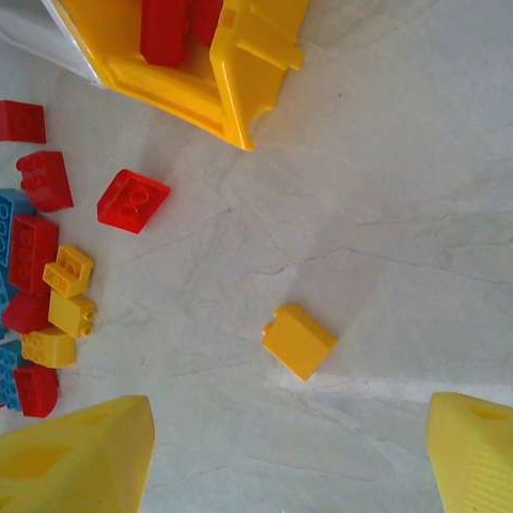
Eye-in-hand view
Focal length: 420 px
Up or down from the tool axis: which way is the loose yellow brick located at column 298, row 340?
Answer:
down
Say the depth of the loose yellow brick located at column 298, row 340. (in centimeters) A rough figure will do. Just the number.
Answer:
26
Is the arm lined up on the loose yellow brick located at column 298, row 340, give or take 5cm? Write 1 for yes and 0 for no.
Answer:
0
